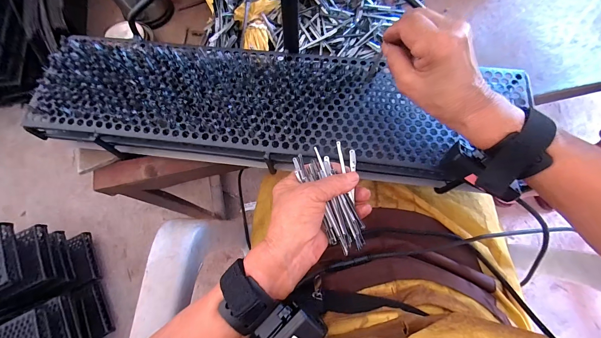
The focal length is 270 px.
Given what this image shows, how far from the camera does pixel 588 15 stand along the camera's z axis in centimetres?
45.7

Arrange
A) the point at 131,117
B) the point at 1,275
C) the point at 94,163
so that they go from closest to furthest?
the point at 131,117 < the point at 94,163 < the point at 1,275

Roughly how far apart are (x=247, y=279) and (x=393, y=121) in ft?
0.742

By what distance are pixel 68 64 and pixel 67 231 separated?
2.571 feet

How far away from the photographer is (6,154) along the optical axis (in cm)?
95.3

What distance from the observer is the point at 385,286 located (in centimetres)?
29.4

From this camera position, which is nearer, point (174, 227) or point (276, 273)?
point (276, 273)

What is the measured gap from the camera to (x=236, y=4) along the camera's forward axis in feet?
1.292

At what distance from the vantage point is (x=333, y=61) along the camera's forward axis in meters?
0.339

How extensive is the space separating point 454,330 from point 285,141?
23.1 centimetres

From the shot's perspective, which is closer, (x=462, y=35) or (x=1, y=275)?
(x=462, y=35)

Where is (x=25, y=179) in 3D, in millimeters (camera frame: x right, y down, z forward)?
(-970, 37, 948)

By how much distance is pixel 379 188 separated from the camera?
39.5cm

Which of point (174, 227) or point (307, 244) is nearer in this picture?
point (307, 244)

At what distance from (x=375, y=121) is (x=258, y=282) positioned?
20.9 cm

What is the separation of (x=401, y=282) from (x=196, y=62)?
351mm

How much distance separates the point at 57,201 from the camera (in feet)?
3.133

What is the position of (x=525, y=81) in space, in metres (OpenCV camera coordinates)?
(0.272, -0.105, 0.326)

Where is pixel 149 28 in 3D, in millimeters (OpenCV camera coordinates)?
(-241, -225, 429)

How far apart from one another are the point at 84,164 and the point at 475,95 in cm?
47.0

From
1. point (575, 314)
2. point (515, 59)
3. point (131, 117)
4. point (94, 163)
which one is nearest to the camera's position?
point (131, 117)

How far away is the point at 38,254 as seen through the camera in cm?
65.3

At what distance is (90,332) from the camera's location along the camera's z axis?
69.0 cm
